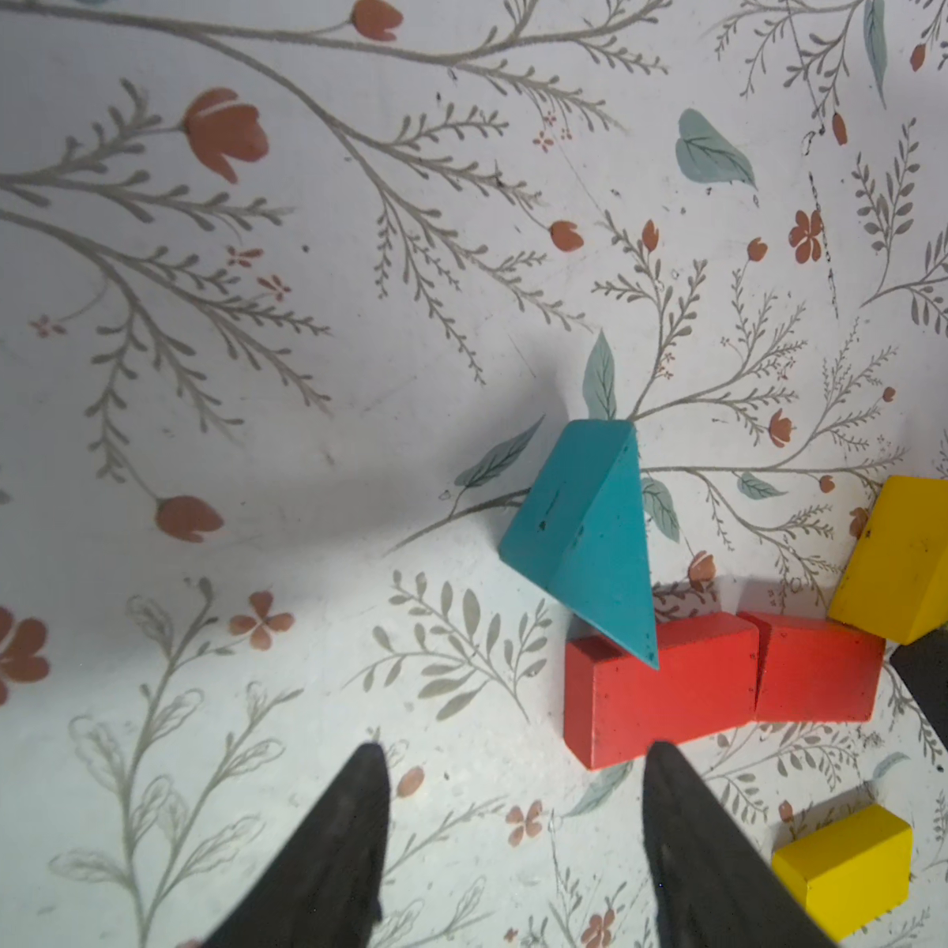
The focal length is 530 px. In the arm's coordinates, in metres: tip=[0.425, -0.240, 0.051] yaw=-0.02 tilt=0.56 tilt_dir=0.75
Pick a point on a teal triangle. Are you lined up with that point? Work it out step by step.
Teal triangle: at (574, 524)
Spot straight below the gripper: (451, 663)
Offset right in the image ~ 0.020 m
Offset up in the image ~ 0.037 m
Image right, in the arm's axes = (cos(yaw), sin(yaw)) = (cos(-0.02), sin(-0.02)) = (1.000, -0.020)
Image up, in the arm's axes = (-sin(yaw), cos(yaw)) = (0.020, 1.000)
Move = offset right * image right + offset up * image up = 0.020 * (1.000, -0.020) + 0.037 * (0.020, 1.000) = (0.021, 0.037) m
Target = tip + move = (0.425, -0.240) + (0.021, 0.037) = (0.446, -0.203) m
Distance to move = sqrt(0.021**2 + 0.037**2) = 0.043 m
Lined up (within 0.02 m)? 0.043 >= 0.02, so no
